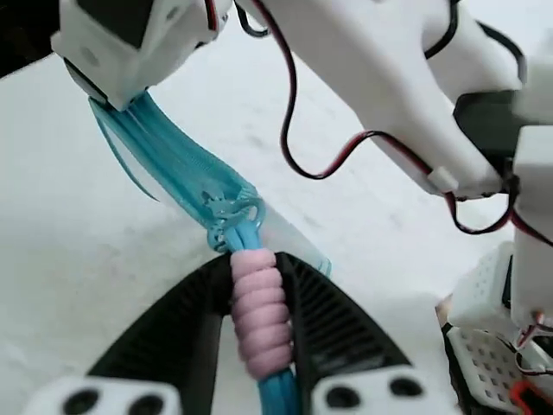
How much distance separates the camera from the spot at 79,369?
12.4 inches
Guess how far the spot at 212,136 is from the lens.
16.7 inches
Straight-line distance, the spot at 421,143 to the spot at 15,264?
14.2 inches
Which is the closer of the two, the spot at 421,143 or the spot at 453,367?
The spot at 421,143
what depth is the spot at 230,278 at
4.8 inches
